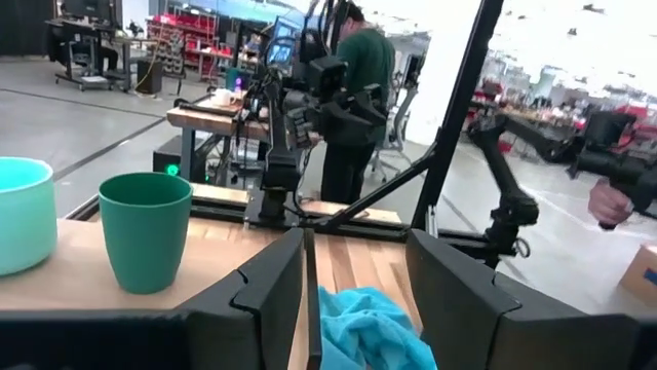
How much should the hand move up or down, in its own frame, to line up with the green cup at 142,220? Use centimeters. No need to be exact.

In the gripper frame, the vertical correction needed to align with the green cup at 142,220 is 6 cm down.

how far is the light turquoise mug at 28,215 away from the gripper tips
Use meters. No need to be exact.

I'd put it at 0.33 m.

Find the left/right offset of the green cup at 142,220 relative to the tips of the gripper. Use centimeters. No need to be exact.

That's 17 cm left.

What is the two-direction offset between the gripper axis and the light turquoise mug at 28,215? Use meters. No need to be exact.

Move the gripper 0.28 m left and 0.07 m down.

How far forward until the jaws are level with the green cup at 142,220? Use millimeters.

Still 154 mm.

